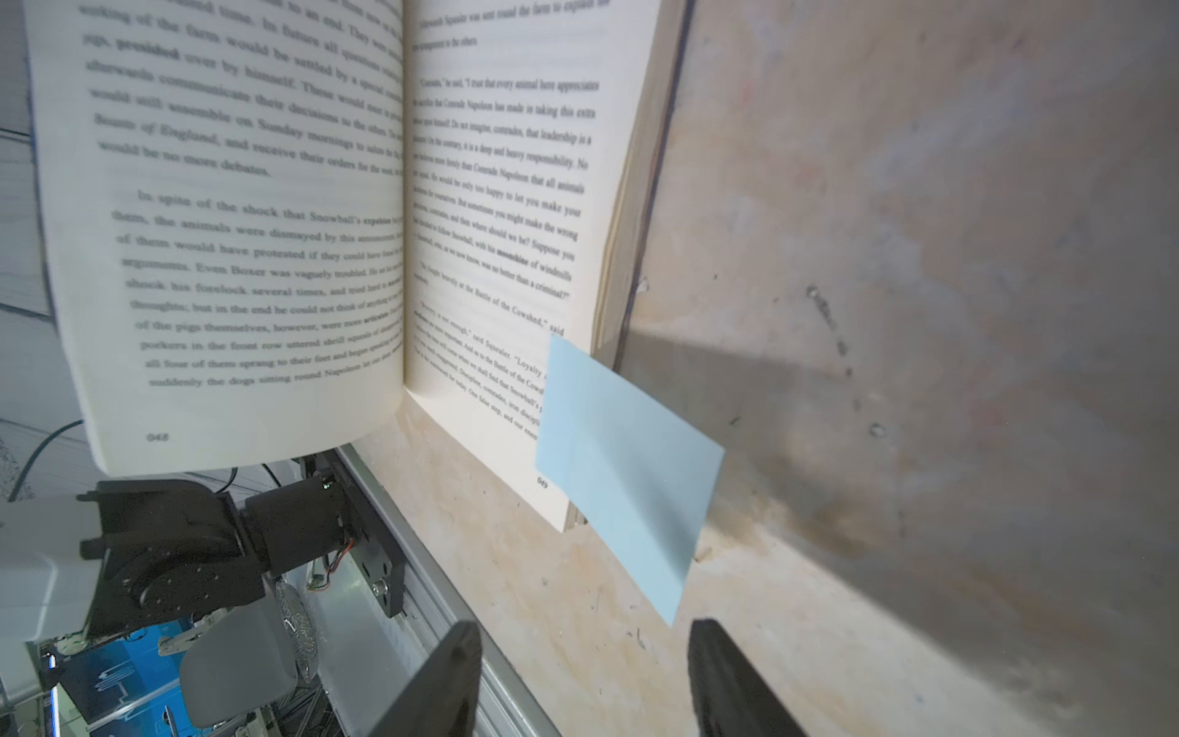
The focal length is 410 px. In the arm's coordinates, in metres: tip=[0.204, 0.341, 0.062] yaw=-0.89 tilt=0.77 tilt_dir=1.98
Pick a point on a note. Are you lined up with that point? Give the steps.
Note: at (627, 465)
Spot straight below the gripper: (648, 567)
Error right in the picture ≈ -0.011 m
Error up in the picture ≈ 0.023 m
Picture right, in the arm's axes = (cos(yaw), sin(yaw)) = (cos(-0.89), sin(-0.89)) = (0.629, -0.777)
Picture up, in the arm's axes = (-sin(yaw), cos(yaw)) = (0.777, 0.629)
Move = error right * picture right + error up * picture up = -0.011 * (0.629, -0.777) + 0.023 * (0.777, 0.629) = (0.011, 0.023) m
New position = tip + move = (0.204, 0.341) + (0.011, 0.023) = (0.215, 0.364) m
Length of the move = sqrt(0.011^2 + 0.023^2) = 0.025 m
Lined up (within 0.02 m)? 0.025 >= 0.02, so no
